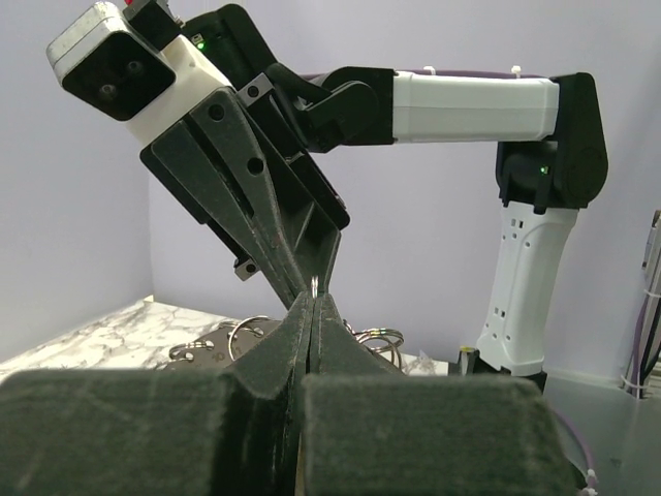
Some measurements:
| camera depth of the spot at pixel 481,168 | 0.734 m |
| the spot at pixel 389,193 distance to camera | 0.791 m |
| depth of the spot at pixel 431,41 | 0.695 m |
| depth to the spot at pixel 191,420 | 0.032 m |
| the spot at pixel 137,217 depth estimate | 0.923 m |
